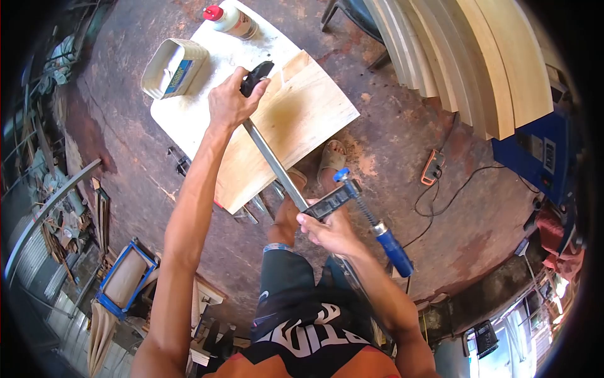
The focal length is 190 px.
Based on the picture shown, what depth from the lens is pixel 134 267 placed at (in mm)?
1510

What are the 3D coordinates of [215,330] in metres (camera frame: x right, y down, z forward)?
(-1.389, 2.305, 2.623)

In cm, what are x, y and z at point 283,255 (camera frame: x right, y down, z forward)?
(-3.3, 18.3, 60.9)

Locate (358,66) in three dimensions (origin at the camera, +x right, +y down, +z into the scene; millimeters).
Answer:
(294, -604, 705)

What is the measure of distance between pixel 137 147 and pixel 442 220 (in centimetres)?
222.0

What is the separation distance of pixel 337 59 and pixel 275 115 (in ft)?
1.755

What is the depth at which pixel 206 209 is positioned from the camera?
30.7 cm

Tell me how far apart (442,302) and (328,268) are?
2.014 m

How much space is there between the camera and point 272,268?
0.586m

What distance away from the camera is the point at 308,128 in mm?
473

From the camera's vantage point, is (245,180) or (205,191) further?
(245,180)

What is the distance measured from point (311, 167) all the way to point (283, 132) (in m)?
0.532

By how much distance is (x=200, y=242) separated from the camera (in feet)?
0.979

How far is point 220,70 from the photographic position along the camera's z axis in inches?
16.94

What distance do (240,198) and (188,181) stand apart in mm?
341

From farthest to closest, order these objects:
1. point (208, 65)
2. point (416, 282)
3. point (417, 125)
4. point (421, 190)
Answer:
point (416, 282)
point (421, 190)
point (417, 125)
point (208, 65)

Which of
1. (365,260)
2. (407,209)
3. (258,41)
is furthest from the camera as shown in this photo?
(407,209)

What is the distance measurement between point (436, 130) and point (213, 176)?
1.054 metres

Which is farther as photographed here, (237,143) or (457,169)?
(457,169)

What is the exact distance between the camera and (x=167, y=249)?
9.70 inches

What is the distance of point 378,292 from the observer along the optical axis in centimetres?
29.9

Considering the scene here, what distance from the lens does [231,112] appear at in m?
0.298

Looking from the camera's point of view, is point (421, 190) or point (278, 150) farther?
point (421, 190)
